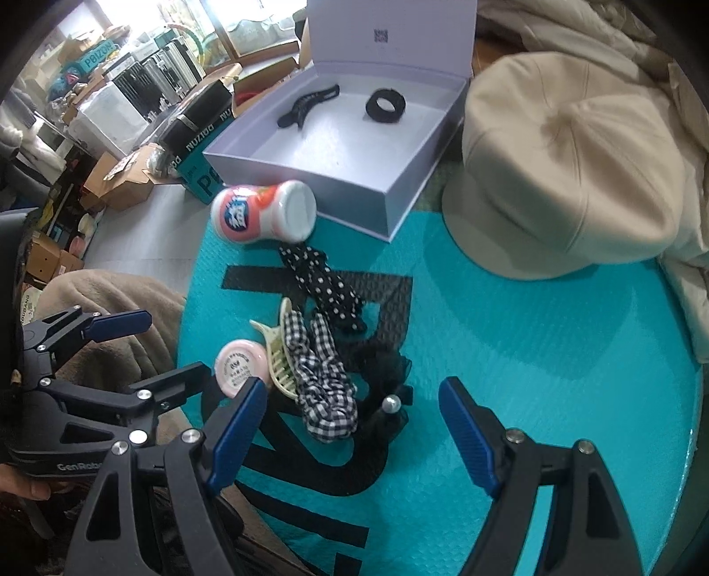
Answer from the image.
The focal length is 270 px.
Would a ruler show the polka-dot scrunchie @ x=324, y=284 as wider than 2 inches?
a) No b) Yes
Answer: a) No
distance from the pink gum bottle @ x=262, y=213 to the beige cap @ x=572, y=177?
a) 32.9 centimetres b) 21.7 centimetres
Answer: b) 21.7 centimetres
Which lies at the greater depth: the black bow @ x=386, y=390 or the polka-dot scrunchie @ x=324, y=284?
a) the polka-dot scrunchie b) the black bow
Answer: a) the polka-dot scrunchie
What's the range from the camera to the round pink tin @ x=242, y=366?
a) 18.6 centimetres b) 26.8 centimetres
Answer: a) 18.6 centimetres
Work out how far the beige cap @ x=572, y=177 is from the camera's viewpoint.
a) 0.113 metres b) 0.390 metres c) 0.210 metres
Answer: a) 0.113 metres
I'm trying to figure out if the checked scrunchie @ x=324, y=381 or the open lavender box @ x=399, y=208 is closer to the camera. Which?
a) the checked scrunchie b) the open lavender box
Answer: a) the checked scrunchie
